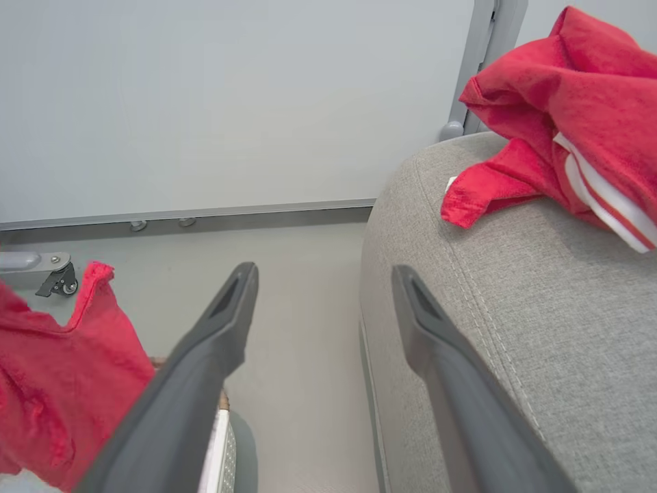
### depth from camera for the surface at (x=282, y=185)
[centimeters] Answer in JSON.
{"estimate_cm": 65.3}

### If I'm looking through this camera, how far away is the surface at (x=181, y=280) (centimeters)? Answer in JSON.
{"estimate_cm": 63.9}

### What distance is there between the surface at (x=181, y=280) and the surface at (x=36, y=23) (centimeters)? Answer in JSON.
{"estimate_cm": 45.3}

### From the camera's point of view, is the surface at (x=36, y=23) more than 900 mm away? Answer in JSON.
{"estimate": false}

